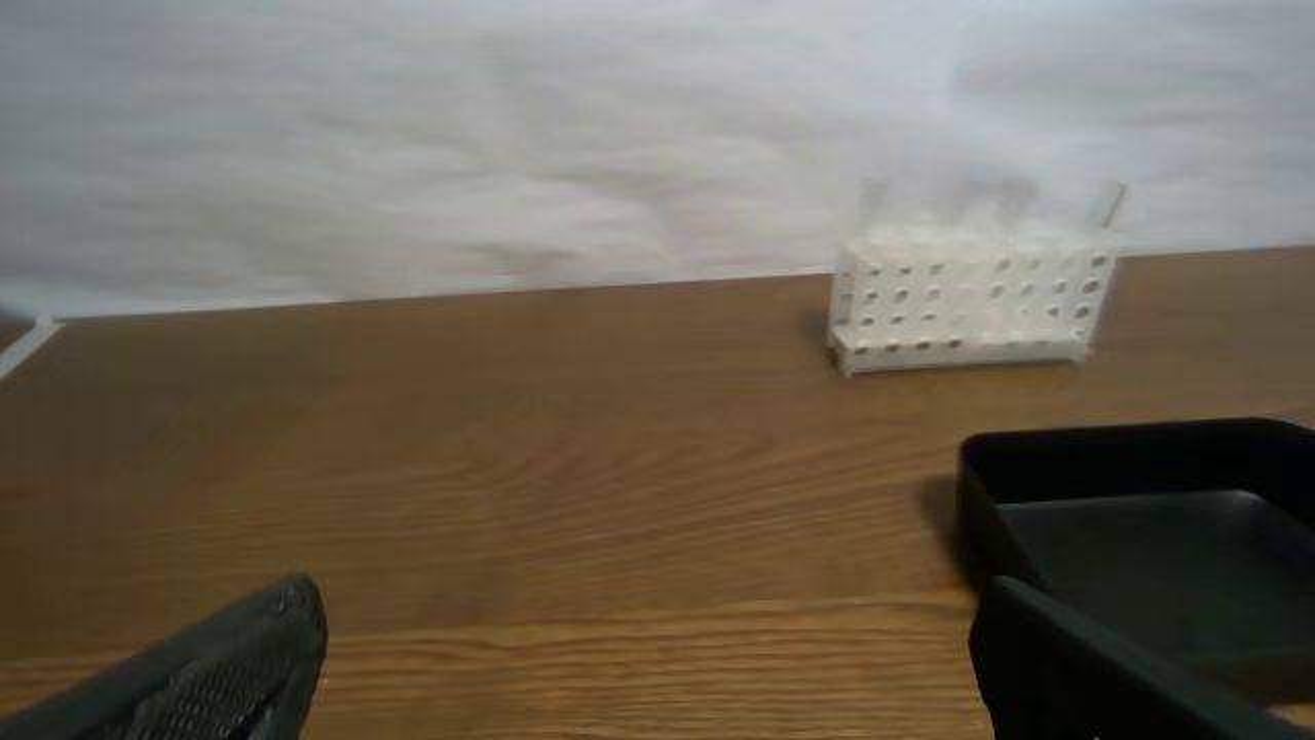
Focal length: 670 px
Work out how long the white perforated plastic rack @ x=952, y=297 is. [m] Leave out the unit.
0.188
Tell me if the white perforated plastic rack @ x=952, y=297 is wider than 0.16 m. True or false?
false
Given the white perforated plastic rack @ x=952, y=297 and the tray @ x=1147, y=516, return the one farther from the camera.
white perforated plastic rack
